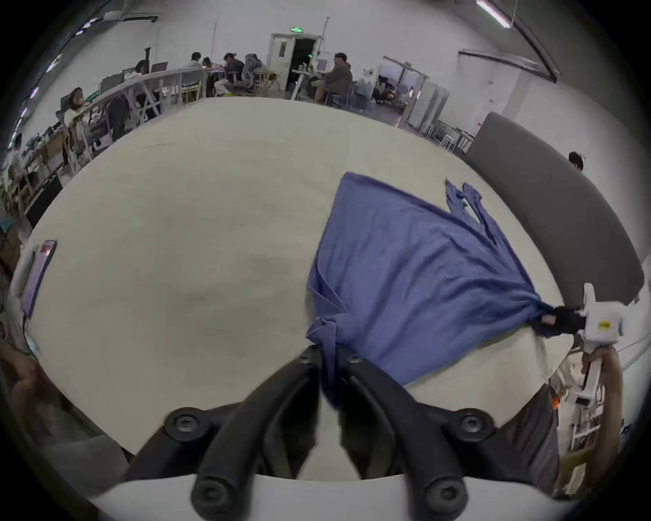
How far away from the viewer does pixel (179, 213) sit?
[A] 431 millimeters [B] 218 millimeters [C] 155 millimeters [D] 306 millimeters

[B]

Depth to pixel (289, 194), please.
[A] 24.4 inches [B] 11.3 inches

[B]

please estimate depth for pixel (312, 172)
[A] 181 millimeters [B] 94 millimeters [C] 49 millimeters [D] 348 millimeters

[D]

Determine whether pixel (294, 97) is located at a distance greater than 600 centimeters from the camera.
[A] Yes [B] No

[B]

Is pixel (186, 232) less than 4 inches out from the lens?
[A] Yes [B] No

[B]

